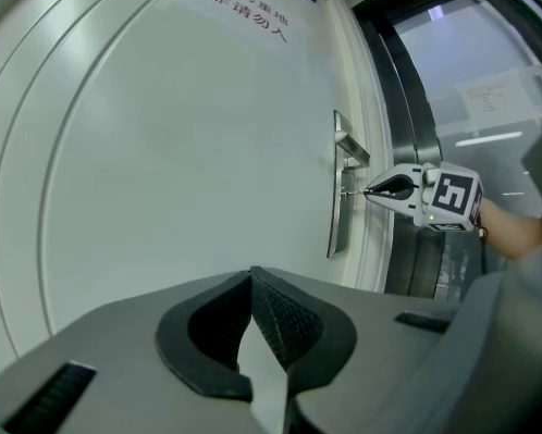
Given pixel column 186, row 123 and the key at column 356, row 191, return the one farther from the camera.
The key at column 356, row 191.
What's the distance between pixel column 186, row 123 and pixel column 386, row 161?
0.50 meters.
Report the point-to-point distance between pixel column 272, row 225 and the key at column 356, row 191.
0.25 meters.
which is nearer, pixel column 386, row 161 or pixel column 278, row 150
Pixel column 278, row 150.
closest to cam between pixel column 319, row 63 and pixel column 233, row 48?
Pixel column 233, row 48.
